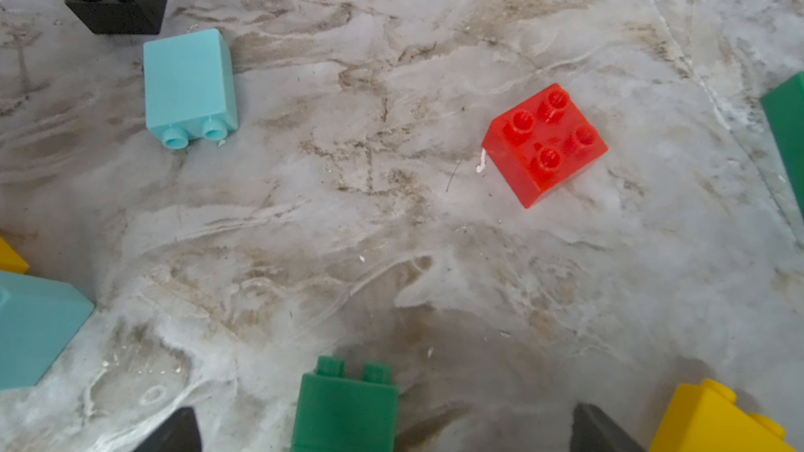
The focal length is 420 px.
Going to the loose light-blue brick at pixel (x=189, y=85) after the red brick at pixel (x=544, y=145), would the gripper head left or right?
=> left
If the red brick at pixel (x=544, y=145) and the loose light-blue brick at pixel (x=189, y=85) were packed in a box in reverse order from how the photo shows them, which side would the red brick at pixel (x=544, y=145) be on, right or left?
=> left
